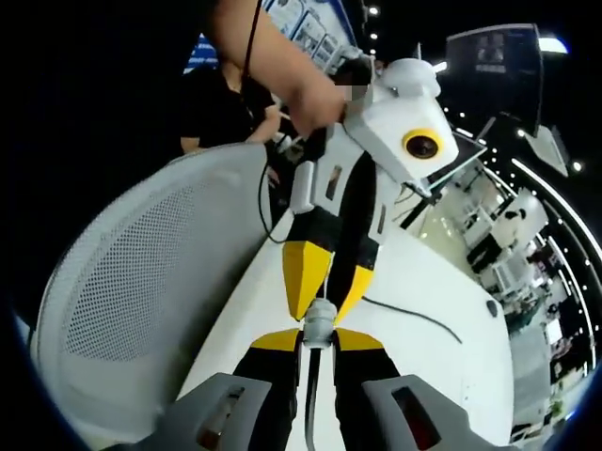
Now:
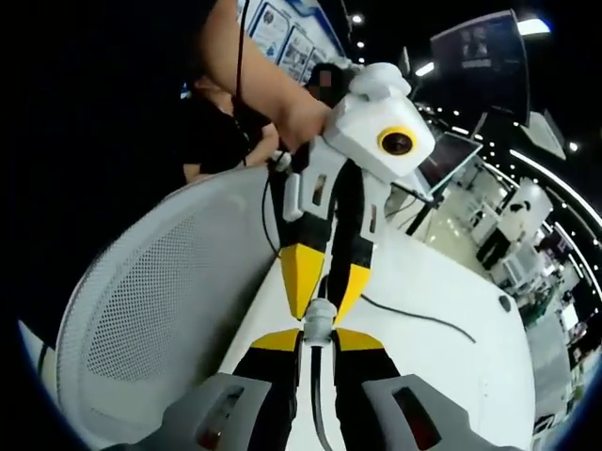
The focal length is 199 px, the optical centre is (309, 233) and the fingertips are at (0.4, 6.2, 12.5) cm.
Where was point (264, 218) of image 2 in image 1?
[260, 198]
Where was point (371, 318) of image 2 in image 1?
[359, 310]
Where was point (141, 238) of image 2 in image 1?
[129, 208]
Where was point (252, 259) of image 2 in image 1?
[243, 239]
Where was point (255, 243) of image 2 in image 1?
[247, 223]
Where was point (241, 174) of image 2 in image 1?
[238, 149]
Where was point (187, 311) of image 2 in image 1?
[172, 287]
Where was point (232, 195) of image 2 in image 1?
[228, 171]
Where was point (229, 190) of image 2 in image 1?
[224, 165]
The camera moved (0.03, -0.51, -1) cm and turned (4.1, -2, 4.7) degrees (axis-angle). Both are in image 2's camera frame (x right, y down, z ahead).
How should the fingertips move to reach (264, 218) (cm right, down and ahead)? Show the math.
In image 1: (260, 198)
Lens distortion: small
With the camera's turn undone = (260, 198) rotated by (-4.1, 2, -4.7) degrees = (266, 216)
Parallax in x = 266 − 264 = 2 px, too small to triangulate
Estimated depth ≈ 34.5 cm
Right of the camera = (x − centre x) × depth / focal length = (264 − 309) × 34.5 / 199 = -7.8 cm
Down from the camera = (y − centre y) × depth / focal length = (218 − 233) × 34.5 / 199 = -2.6 cm
Offset = (right, down, depth) − fingertips = (-7.8, -2.6, 34.5) − (0.4, 6.2, 12.5) = (-8.2, -8.8, 22.0) cm
Would closing now pinch that exact spot? no
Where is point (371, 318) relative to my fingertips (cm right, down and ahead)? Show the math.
In image 1: (359, 310)
Lens distortion: small
With the camera's turn undone = (359, 310) rotated by (-4.1, 2, -4.7) degrees = (375, 323)
Parallax in y = 323 − 318 = 5 px, too small to triangulate
Estimated depth ≈ 33.2 cm
Right of the camera ≈ 11.3 cm
Down from the camera ≈ 15.7 cm
Offset = (right, down, depth) − fingertips = (11.3, 15.7, 33.2) − (0.4, 6.2, 12.5) = (10.9, 9.5, 20.7) cm
Would closing now pinch that exact spot? no
